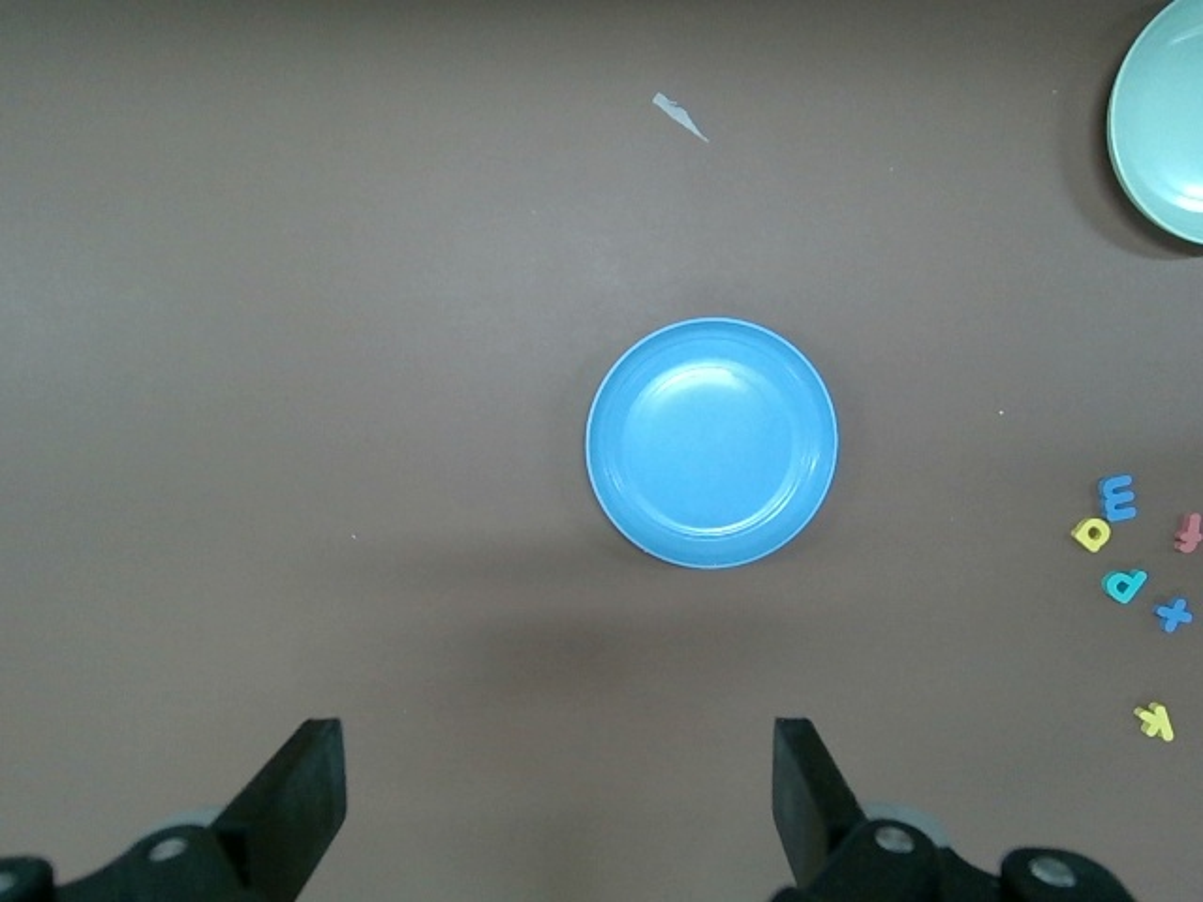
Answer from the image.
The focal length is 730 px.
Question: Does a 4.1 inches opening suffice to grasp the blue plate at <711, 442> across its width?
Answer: no

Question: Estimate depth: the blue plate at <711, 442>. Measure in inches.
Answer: 23.1

